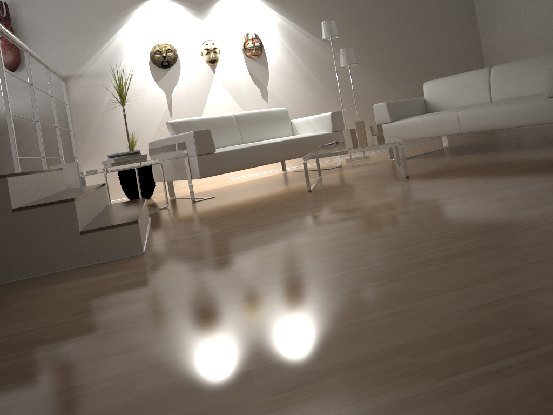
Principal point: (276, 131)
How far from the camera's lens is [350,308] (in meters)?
1.09

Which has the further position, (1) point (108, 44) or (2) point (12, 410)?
(1) point (108, 44)

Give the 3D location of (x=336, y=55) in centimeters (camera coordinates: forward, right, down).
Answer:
(616, 78, -99)

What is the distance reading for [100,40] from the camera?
5.48 metres

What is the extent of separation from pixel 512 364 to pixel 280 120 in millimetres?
4480

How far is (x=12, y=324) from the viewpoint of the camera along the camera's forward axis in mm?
1401

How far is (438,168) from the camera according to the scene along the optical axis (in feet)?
11.2

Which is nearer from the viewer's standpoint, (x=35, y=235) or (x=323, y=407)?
(x=323, y=407)

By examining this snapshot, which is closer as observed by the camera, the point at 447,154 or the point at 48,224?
the point at 48,224

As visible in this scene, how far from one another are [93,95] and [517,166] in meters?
4.42

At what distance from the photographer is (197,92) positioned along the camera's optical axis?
571 cm

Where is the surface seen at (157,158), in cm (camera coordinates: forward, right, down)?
(435, -110, 24)

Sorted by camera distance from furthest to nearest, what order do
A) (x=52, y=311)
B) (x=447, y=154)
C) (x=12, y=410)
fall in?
(x=447, y=154) > (x=52, y=311) > (x=12, y=410)

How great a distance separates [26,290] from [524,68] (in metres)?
4.09

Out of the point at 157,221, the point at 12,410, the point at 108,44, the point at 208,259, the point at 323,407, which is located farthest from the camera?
the point at 108,44

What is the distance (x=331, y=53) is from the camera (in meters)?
6.15

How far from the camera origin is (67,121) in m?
5.35

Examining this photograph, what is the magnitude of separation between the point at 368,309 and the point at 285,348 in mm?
232

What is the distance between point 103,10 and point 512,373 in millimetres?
5619

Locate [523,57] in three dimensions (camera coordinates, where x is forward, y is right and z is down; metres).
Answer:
(5.99, 3.12, -0.94)

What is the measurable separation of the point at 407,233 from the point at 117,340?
1034 millimetres

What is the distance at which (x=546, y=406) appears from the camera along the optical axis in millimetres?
639

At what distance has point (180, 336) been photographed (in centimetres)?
110
